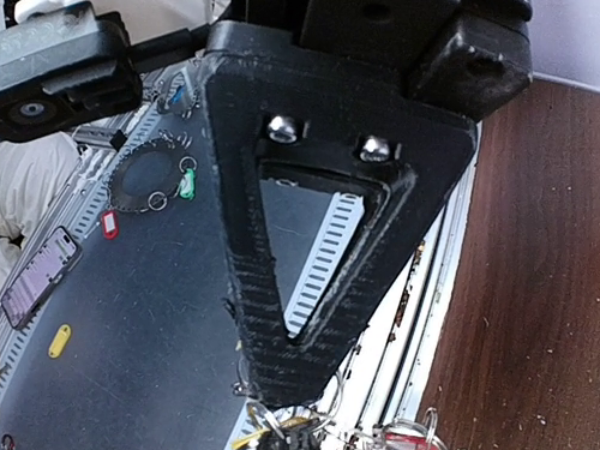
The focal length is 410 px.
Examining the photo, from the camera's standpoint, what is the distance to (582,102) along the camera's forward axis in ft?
1.566

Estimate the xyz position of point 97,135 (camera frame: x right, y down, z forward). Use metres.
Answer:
(-0.344, -0.155, 0.628)

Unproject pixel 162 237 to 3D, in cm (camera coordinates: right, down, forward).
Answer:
(-17.7, 1.5, 50.6)

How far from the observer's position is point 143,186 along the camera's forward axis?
55.7 cm

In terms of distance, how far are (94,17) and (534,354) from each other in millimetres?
421

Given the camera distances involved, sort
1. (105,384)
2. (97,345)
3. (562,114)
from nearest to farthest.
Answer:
(105,384), (97,345), (562,114)

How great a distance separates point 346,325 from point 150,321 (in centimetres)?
41.1

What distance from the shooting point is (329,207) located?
1.557 feet

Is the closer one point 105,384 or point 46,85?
point 46,85

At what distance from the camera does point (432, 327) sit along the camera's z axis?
38.1 cm

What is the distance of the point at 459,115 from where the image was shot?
86 mm

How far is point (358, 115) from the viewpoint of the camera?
0.275 ft

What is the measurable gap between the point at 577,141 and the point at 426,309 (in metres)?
0.315

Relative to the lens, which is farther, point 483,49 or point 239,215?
point 239,215

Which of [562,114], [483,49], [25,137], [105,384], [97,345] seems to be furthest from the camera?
[562,114]

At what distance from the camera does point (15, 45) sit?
0.080 meters

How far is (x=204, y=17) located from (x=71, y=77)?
3.9cm

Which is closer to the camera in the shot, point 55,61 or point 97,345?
point 55,61

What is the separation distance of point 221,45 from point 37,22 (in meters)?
0.053

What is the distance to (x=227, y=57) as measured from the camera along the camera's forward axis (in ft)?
0.262

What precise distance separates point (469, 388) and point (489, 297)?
0.095m

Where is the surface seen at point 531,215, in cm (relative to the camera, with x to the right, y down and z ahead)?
(26.3, -1.1, 41.4)

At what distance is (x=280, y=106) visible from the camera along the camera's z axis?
0.083 metres
